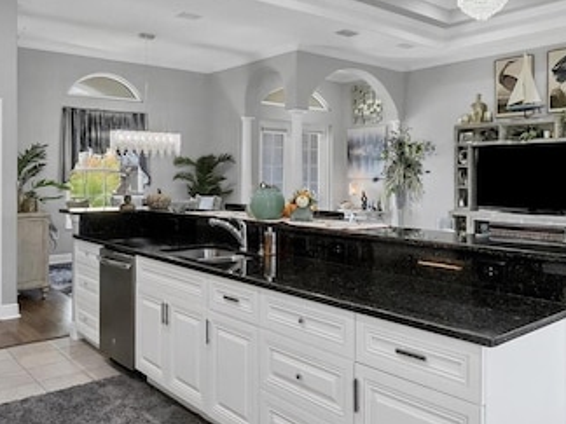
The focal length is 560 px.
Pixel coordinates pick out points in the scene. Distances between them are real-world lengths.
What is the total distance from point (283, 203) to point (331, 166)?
7347 mm

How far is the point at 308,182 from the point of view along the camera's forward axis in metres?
11.0

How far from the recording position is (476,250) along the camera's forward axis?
232cm

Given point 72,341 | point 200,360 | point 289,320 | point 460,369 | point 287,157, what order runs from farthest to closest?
1. point 287,157
2. point 72,341
3. point 200,360
4. point 289,320
5. point 460,369

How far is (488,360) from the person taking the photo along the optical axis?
170 centimetres

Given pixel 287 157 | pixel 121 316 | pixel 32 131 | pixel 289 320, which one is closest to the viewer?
pixel 289 320

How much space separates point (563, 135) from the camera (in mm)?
6951

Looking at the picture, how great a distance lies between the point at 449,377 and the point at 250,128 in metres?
7.35

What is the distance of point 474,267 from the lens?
237cm

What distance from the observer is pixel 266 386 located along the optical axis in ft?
8.24

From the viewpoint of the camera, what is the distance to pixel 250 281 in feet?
8.45

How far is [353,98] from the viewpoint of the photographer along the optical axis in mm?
11015

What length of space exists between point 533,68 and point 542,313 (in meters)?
6.23

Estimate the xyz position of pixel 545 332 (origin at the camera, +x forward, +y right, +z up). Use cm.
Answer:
(194, 90, -40)

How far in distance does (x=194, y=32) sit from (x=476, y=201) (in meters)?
4.46

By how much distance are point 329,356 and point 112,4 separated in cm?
522

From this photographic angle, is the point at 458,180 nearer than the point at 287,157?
Yes

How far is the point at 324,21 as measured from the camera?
20.9 ft

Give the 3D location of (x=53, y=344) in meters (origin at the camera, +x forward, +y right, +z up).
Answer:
(4.47, -1.75, -1.00)

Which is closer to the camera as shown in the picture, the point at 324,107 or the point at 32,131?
the point at 32,131

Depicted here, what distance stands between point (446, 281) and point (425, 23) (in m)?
5.31

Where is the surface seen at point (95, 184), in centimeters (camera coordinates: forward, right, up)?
(528, -174, 27)

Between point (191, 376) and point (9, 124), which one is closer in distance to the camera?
point (191, 376)
